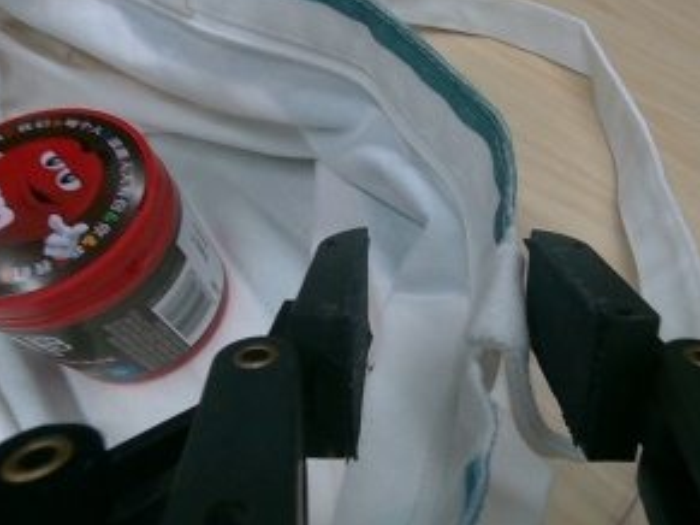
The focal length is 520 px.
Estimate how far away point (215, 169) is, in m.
0.232
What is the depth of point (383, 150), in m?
0.177
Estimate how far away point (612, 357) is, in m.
0.072
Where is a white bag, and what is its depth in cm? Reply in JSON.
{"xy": [321, 131], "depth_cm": 19.3}
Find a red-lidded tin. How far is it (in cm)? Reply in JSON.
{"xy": [58, 244], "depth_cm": 13.0}
